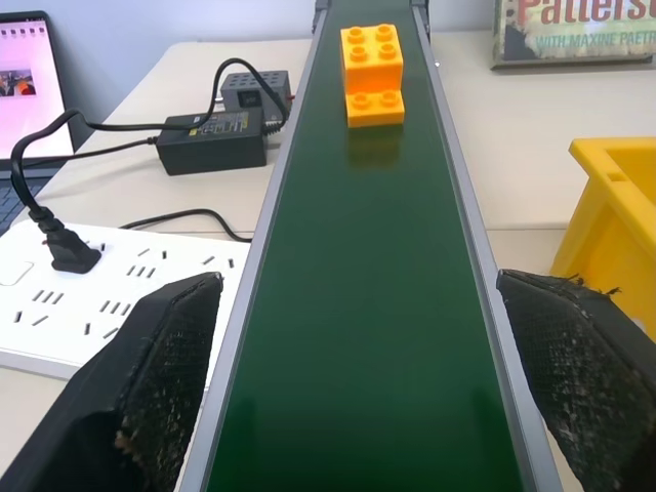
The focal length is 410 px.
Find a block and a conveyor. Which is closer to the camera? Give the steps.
Block: pixel (372, 62), depth ~ 22.4 cm
Conveyor: pixel (368, 306), depth ~ 13.9 cm
Compare the depths: 13.9 < 22.4
Answer: conveyor
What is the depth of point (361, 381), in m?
0.12
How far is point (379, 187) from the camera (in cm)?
19.1
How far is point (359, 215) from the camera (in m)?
0.18
